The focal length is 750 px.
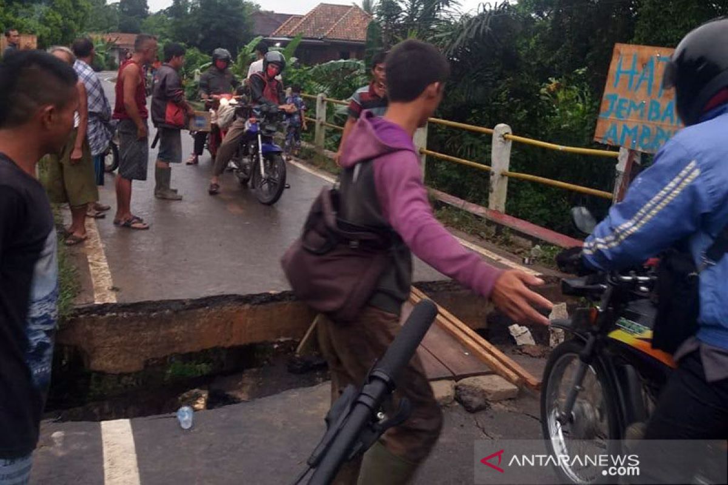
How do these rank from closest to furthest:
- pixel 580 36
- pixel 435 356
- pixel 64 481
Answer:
1. pixel 64 481
2. pixel 435 356
3. pixel 580 36

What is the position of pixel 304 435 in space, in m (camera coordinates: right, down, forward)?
(-0.31, 1.01, 3.92)

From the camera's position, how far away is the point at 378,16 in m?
13.2

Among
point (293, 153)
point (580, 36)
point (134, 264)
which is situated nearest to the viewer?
point (134, 264)

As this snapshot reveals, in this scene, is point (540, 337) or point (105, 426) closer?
point (105, 426)

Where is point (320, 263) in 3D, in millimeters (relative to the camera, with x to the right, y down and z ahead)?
(-148, 71, 2523)

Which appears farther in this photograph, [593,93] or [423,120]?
[593,93]

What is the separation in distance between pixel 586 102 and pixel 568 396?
10.0m

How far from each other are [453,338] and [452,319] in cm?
30

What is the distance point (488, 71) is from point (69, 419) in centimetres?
831

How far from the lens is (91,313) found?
4801 mm

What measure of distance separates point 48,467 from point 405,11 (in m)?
10.7

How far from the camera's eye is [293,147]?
41.9 feet

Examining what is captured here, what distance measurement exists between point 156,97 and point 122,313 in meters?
3.45

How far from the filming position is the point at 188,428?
3.95m

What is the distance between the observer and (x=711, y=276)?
2057 millimetres

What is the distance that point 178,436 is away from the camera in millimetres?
3867

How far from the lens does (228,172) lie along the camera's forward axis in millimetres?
10586

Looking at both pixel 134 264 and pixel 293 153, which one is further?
pixel 293 153

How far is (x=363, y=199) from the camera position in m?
2.45

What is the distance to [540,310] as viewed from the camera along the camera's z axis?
5312 millimetres

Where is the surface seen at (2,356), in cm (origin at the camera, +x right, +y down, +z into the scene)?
(-100, 31, 207)

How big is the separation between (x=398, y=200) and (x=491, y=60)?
9436 millimetres
